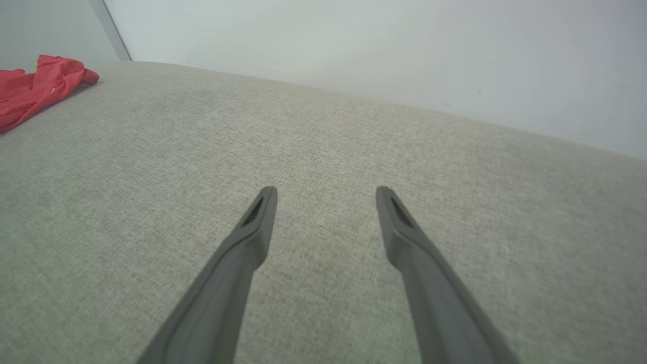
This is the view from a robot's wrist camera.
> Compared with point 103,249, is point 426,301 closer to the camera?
Yes.
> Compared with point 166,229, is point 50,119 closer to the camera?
No.
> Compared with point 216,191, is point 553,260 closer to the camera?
Yes.
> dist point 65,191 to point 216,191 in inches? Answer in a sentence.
I get 4.3 inches.
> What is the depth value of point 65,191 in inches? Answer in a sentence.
The camera is 6.4 inches from point 65,191.
